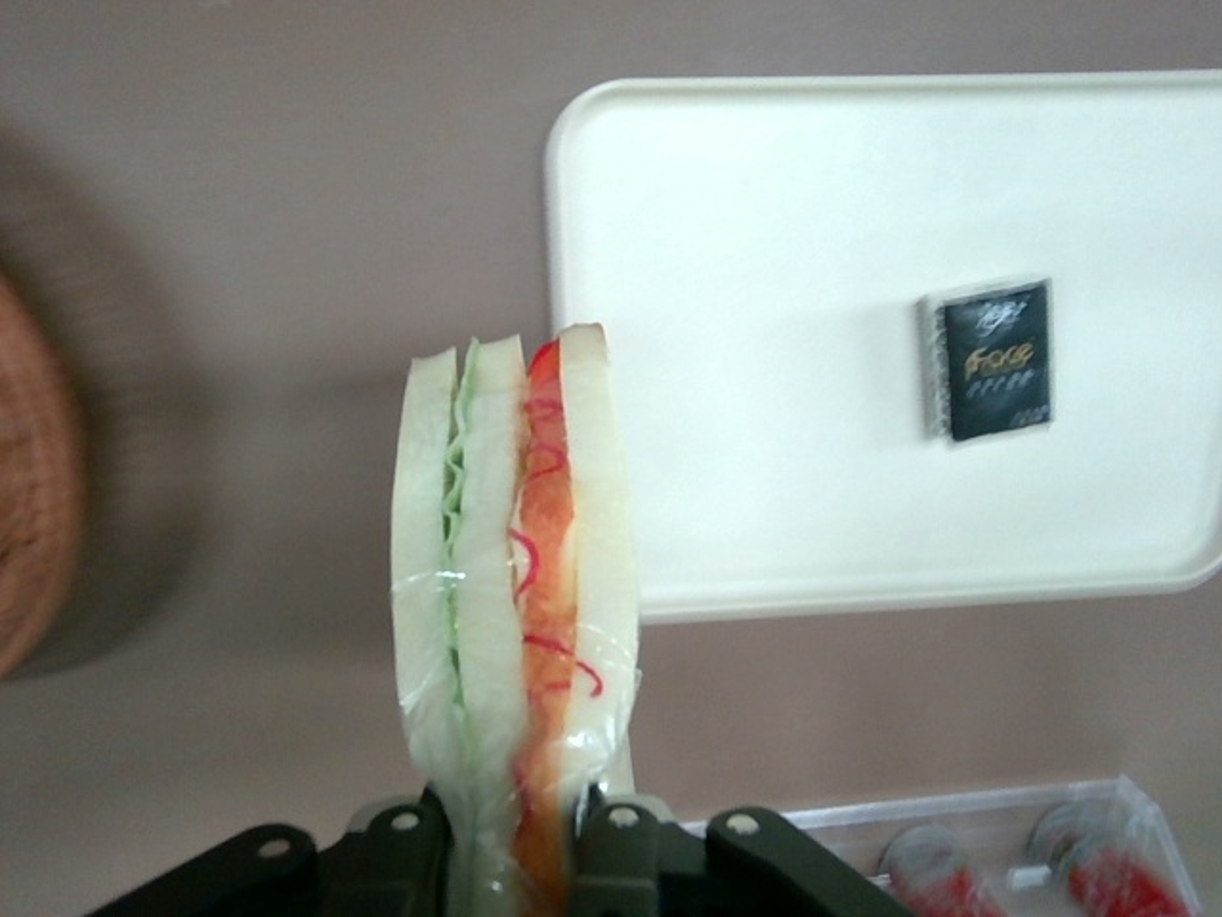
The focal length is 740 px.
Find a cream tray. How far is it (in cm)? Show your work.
Location: (762, 213)
Edge pixels: (883, 80), (891, 609)
Size in pixels = √((891 − 883)² + (609 − 80)²) = 529 px
Actual size ≈ 27.2 cm
Depth = focal length × actual size ÷ size in pixels = 740 × 27.2 ÷ 529 = 38.0 cm
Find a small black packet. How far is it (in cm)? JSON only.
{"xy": [990, 360], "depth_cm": 34.5}
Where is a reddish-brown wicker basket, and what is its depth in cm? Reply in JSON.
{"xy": [29, 505], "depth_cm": 31.4}
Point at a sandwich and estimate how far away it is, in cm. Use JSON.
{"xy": [512, 575], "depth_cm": 14.0}
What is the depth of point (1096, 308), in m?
0.375
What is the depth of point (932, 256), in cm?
36.2
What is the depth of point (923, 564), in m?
0.410
